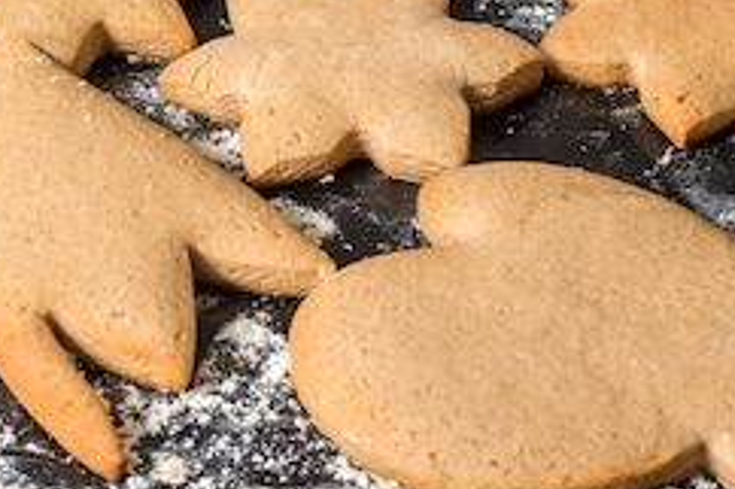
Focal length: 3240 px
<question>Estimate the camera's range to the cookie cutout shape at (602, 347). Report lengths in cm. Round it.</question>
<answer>72 cm</answer>
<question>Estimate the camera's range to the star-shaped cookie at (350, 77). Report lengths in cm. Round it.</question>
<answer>79 cm</answer>
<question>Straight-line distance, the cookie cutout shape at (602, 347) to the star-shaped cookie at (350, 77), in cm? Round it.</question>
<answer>10 cm</answer>
